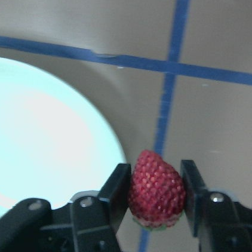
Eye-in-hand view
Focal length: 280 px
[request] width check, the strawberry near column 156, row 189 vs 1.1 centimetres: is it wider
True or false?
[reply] true
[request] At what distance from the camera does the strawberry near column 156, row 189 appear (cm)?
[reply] 13.1 centimetres
